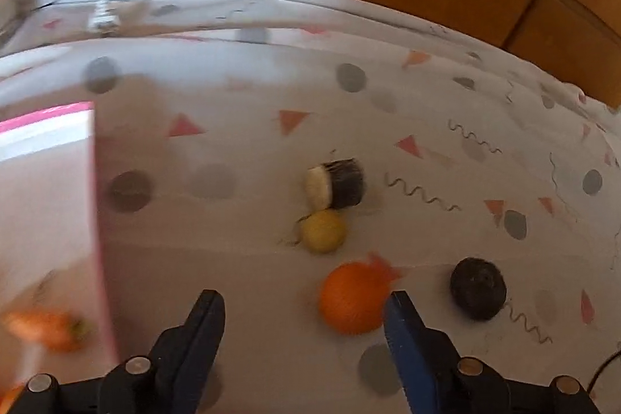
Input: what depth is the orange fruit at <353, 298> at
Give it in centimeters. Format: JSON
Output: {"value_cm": 17.0}
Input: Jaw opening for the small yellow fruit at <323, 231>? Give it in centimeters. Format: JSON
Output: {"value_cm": 2.8}
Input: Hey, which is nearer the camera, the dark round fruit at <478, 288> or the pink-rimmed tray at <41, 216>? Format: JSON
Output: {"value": "pink-rimmed tray"}
